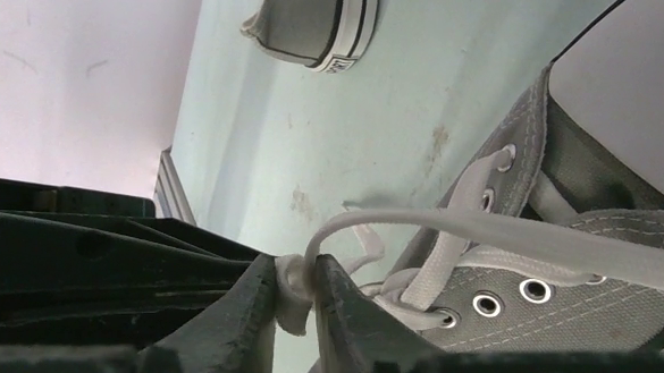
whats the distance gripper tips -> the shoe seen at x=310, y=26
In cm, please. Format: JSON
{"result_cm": 18.0}
